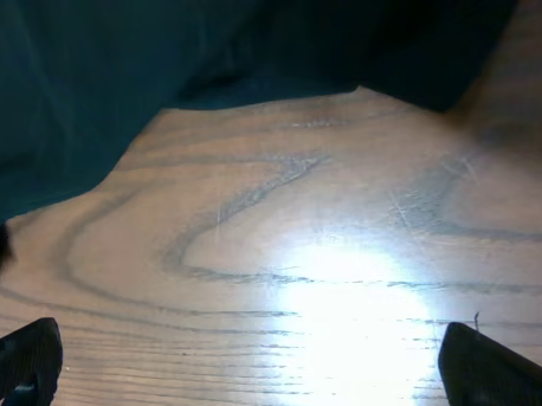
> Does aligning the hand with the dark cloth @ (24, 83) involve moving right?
No.
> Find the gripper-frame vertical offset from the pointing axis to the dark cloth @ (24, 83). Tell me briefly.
Move 4.4 centimeters up.
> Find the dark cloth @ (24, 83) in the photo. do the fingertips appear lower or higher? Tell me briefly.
In the photo, the fingertips appear lower than the dark cloth @ (24, 83).
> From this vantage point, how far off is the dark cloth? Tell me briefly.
I'd estimate 24.5 centimeters.
